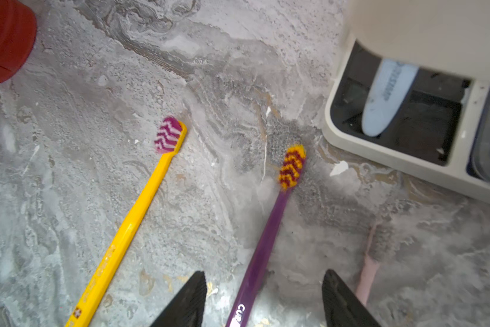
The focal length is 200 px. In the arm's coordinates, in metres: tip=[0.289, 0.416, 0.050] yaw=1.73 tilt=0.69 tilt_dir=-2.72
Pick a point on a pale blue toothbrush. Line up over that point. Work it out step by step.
Pale blue toothbrush: pixel (387, 97)
Where the gripper would land: (277, 265)
Gap right in the image ≈ 0.060 m
Gap up in the image ≈ 0.083 m
Image right, in the arm's axes = (cos(yaw), sin(yaw)) = (cos(1.73), sin(1.73)) = (-0.159, 0.987)
Image up, in the arm's axes = (-sin(yaw), cos(yaw)) = (-0.987, -0.159)
Move = gap right · image right + gap up · image up = 0.060 · (-0.159, 0.987) + 0.083 · (-0.987, -0.159) = (-0.091, 0.046) m
New position = tip + move = (0.289, 0.416) + (-0.091, 0.046) = (0.198, 0.462) m
Length of the move = √((-0.091)² + 0.046²) = 0.102 m
Lined up before the move (within 0.02 m)? 0.102 ≥ 0.02, so no
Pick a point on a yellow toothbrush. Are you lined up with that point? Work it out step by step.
Yellow toothbrush: pixel (126, 231)
Where the gripper would land: (277, 265)
Gap right in the image ≈ -0.110 m
Gap up in the image ≈ 0.018 m
Image right, in the arm's axes = (cos(yaw), sin(yaw)) = (cos(1.73), sin(1.73)) = (-0.159, 0.987)
Image up, in the arm's axes = (-sin(yaw), cos(yaw)) = (-0.987, -0.159)
Move = gap right · image right + gap up · image up = -0.110 · (-0.159, 0.987) + 0.018 · (-0.987, -0.159) = (0.000, -0.111) m
New position = tip + move = (0.289, 0.416) + (0.000, -0.111) = (0.289, 0.305) m
Length of the move = √(0.000² + (-0.111)²) = 0.111 m
Lined up (within 0.02 m)? 0.111 ≥ 0.02, so no
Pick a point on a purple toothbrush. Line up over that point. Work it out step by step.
Purple toothbrush: pixel (265, 238)
Where the gripper would land: (277, 265)
Gap right in the image ≈ -0.007 m
Gap up in the image ≈ 0.016 m
Image right, in the arm's axes = (cos(yaw), sin(yaw)) = (cos(1.73), sin(1.73)) = (-0.159, 0.987)
Image up, in the arm's axes = (-sin(yaw), cos(yaw)) = (-0.987, -0.159)
Move = gap right · image right + gap up · image up = -0.007 · (-0.159, 0.987) + 0.016 · (-0.987, -0.159) = (-0.015, -0.009) m
New position = tip + move = (0.289, 0.416) + (-0.015, -0.009) = (0.274, 0.407) m
Length of the move = √((-0.015)² + (-0.009)²) = 0.017 m
Lined up before the move (within 0.02 m)? 0.017 < 0.02, so yes
